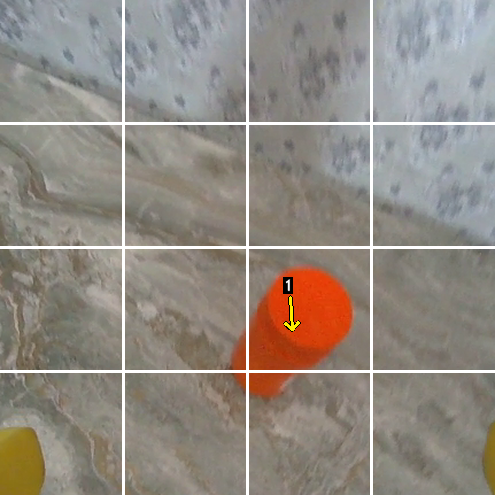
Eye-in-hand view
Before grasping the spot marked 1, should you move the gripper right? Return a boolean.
true
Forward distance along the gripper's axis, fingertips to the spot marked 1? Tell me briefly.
0.138m along the approach axis.
